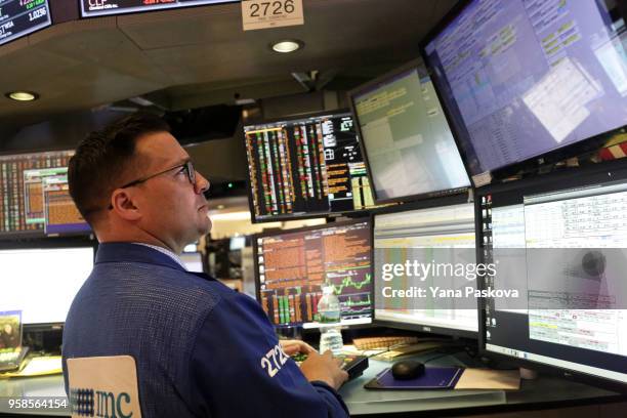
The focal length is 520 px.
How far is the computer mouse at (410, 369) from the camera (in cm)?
136.0
